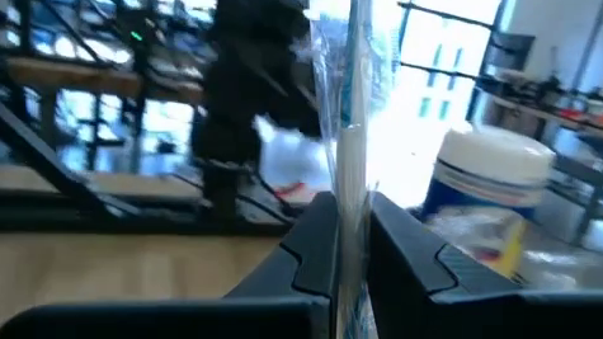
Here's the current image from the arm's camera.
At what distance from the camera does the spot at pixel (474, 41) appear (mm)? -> 4241mm.
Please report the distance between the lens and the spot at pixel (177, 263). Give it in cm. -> 46.6cm.
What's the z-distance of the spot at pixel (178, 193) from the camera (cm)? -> 57.3cm.
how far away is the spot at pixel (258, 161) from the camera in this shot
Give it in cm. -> 53.9cm.
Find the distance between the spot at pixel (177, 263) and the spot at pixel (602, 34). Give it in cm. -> 424.0cm.
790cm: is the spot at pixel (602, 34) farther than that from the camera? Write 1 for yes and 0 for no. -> 0
